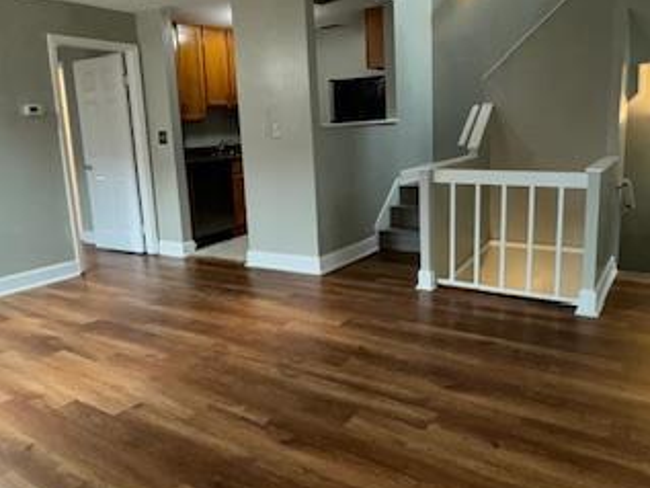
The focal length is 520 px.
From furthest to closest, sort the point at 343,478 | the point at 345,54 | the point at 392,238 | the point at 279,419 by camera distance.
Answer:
the point at 345,54
the point at 392,238
the point at 279,419
the point at 343,478

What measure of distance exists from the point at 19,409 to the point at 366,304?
2.08 meters

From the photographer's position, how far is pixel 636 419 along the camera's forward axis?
7.05 feet

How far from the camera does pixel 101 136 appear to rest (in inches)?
212

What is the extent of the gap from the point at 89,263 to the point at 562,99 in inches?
187

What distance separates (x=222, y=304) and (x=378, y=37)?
10.3 feet

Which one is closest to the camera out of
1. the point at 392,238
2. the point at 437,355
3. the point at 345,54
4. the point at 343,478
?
the point at 343,478

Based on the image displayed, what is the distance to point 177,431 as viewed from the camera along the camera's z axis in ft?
7.23

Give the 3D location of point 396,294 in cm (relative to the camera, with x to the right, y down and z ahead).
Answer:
(52, 35, 377)

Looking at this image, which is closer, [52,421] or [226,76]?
[52,421]

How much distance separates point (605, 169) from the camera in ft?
10.5

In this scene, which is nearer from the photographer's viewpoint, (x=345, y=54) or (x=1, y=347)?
(x=1, y=347)

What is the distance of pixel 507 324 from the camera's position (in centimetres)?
313

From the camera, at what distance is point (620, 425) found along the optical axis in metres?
2.11

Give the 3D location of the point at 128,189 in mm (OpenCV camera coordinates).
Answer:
(-2042, -579, 5354)

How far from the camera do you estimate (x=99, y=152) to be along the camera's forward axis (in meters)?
5.48

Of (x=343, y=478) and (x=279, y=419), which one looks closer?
(x=343, y=478)

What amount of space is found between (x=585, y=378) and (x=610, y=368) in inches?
7.4

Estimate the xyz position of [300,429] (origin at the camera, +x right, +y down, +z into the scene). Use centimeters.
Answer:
(-10, 76, 218)

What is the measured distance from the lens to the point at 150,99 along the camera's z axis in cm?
503

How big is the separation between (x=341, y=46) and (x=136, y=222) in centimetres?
326

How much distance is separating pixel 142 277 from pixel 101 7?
2.48 meters

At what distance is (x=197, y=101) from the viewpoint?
5.44 meters
